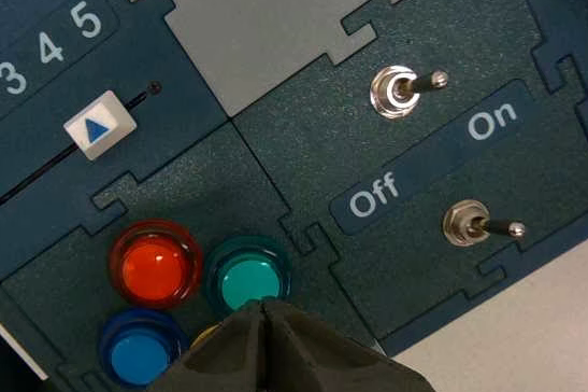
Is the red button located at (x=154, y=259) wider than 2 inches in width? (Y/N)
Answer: N
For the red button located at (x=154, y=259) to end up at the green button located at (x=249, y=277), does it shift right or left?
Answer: Right
